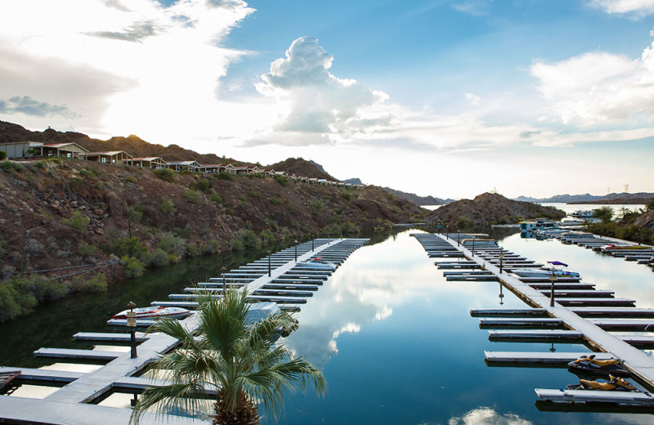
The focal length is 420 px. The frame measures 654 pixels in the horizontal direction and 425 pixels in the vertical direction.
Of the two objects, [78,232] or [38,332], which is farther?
[78,232]

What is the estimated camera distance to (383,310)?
22.6m

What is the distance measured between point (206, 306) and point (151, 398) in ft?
5.18

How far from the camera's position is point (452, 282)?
29.4 meters

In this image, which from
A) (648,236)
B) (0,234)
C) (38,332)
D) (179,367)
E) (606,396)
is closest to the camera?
(179,367)

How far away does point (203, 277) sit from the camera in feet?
102

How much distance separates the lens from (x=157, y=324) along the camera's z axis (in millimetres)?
7461

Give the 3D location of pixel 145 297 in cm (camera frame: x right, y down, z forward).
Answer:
(-1057, 496, 2464)

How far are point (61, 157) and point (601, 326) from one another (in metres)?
49.2

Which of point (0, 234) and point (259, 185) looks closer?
point (0, 234)

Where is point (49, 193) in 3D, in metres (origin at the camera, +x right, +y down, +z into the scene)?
(-22.06, -1.53, 33.72)

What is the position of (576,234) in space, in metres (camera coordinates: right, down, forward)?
(35.48, 3.08, 60.25)

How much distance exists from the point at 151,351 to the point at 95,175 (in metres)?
33.1

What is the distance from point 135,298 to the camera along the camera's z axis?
24.5 meters

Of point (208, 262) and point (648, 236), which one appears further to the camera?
point (648, 236)

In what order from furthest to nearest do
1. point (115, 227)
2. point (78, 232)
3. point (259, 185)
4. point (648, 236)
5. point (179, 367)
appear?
1. point (259, 185)
2. point (648, 236)
3. point (115, 227)
4. point (78, 232)
5. point (179, 367)

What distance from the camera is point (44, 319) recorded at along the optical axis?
20.3 meters

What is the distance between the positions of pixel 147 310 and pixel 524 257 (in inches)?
1371

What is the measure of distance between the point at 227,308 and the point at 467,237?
5662 centimetres

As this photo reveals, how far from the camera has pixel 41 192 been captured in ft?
108

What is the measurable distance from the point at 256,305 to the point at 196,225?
1202 inches

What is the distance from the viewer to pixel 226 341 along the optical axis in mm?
6895

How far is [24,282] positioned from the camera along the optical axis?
21.9m
